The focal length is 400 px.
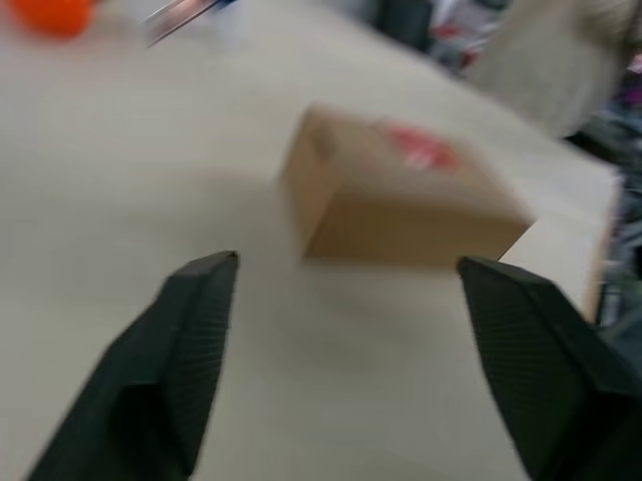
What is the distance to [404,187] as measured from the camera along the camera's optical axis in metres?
0.206

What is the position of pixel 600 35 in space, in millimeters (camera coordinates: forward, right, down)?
(888, 635, -471)

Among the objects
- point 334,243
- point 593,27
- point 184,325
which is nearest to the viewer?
point 184,325

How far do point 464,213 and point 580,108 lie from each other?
0.926 meters

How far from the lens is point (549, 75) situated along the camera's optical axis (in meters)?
0.918

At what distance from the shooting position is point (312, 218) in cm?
21.3

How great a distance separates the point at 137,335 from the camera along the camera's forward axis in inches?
2.51

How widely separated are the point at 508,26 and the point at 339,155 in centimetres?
95.3

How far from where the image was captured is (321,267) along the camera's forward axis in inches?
8.62

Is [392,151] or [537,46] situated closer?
[392,151]

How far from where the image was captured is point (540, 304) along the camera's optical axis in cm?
7.0

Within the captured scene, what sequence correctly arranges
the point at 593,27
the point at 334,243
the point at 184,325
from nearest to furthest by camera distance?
1. the point at 184,325
2. the point at 334,243
3. the point at 593,27

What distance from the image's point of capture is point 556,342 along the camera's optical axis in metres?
0.063

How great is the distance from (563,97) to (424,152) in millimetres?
883

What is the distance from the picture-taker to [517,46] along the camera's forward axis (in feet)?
3.026

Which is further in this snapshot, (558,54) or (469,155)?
(558,54)

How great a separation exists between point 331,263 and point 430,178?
0.074m

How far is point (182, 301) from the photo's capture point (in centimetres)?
6.9

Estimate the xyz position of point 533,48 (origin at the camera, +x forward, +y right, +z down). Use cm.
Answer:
(91.8, 49.8, -45.5)

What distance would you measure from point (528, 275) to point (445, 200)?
136 mm

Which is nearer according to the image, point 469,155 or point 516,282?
point 516,282

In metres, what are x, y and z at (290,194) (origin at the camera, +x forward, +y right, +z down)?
(0.251, -0.019, -0.030)
